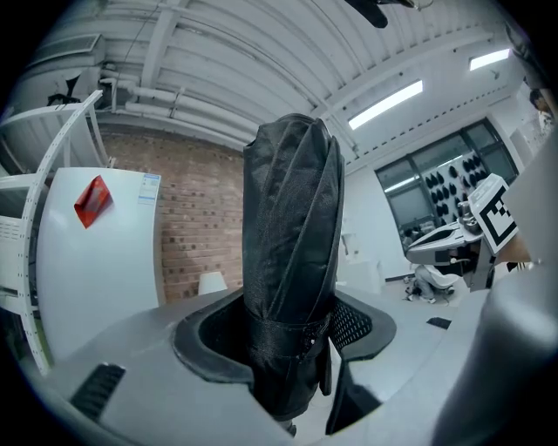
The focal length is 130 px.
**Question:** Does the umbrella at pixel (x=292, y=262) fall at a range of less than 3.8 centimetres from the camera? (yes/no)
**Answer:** no

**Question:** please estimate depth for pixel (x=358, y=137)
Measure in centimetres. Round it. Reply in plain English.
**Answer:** The distance from the camera to pixel (x=358, y=137) is 205 centimetres.

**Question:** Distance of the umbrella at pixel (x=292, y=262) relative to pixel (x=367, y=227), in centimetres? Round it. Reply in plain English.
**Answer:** The 3D distance between pixel (x=367, y=227) and the umbrella at pixel (x=292, y=262) comes to 305 centimetres.

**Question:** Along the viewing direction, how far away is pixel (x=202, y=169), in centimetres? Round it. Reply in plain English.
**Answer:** In camera coordinates, pixel (x=202, y=169) has a depth of 114 centimetres.

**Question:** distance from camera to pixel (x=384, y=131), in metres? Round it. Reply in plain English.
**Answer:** Pixel (x=384, y=131) lies at roughly 1.93 metres from the camera.

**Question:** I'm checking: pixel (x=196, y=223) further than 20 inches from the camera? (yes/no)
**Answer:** yes

